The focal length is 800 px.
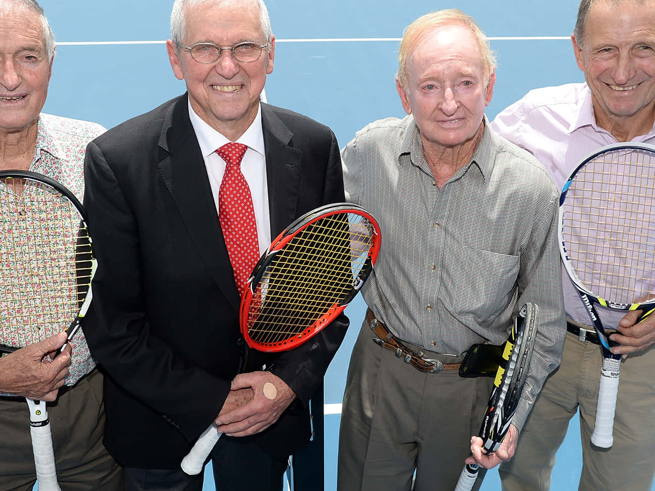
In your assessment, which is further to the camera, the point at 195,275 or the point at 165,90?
the point at 165,90

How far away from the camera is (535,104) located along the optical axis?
3.25m

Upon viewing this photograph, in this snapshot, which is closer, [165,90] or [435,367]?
[435,367]

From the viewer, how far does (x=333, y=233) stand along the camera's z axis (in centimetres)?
271

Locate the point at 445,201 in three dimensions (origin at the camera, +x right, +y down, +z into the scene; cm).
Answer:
(41, -15, 279)

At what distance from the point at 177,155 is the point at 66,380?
0.93 meters

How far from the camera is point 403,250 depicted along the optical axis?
2.85 metres

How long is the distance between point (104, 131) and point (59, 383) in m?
0.89

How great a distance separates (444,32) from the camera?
8.85 feet

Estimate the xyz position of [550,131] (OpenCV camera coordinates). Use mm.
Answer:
(879, -451, 3181)

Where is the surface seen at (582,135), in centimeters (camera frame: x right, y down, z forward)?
(98, -42, 312)

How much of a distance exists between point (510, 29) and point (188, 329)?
29.1ft

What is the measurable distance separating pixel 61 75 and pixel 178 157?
6868mm

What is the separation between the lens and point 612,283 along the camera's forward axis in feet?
10.2

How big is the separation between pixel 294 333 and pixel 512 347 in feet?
2.44

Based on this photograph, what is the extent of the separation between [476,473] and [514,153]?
114 centimetres

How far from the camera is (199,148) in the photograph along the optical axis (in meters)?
2.59

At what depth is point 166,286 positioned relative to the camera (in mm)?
2588

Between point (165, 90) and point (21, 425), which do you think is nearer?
point (21, 425)

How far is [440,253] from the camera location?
2.80 meters

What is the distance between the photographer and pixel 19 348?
2.72m
